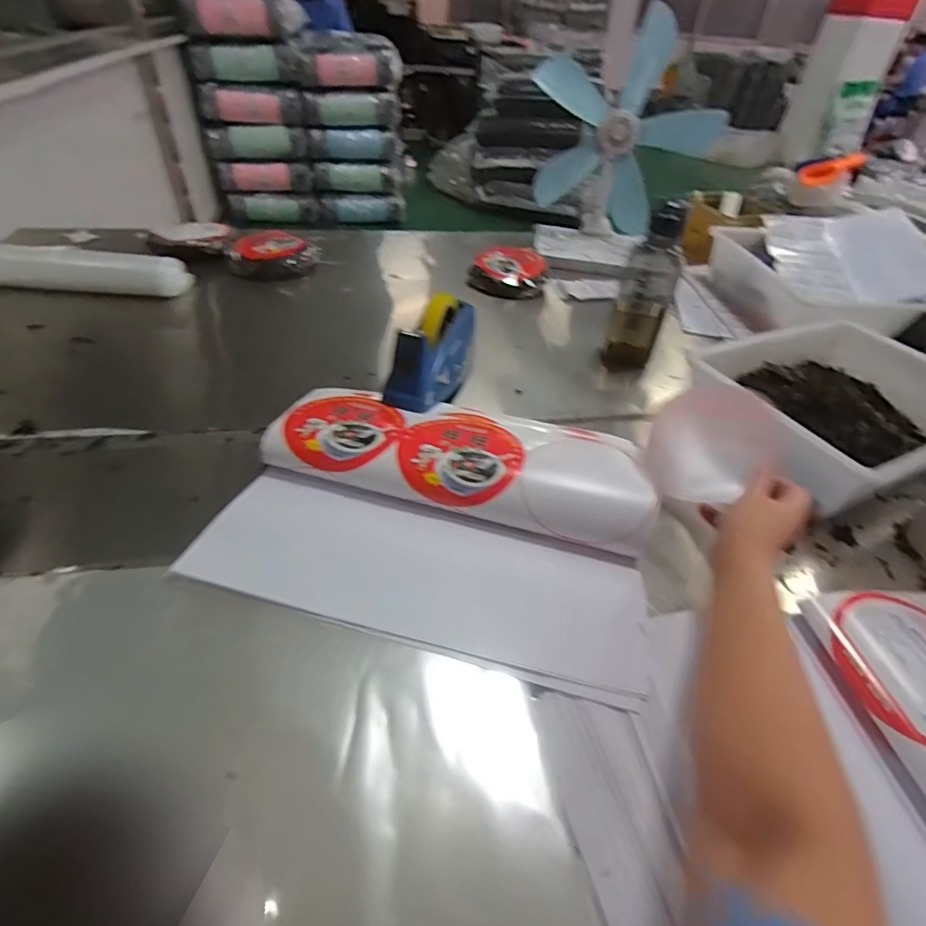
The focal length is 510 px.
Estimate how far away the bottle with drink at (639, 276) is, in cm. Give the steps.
Edge pixels: (673, 201), (619, 372)
Real span ≈ 29.2 cm
Span in the image = √((673 - 619)² + (372 - 201)²) = 179 px
Distance from the camera = focal length × real span / span in the image = 510 × 29.2 / 179 = 83.2 cm
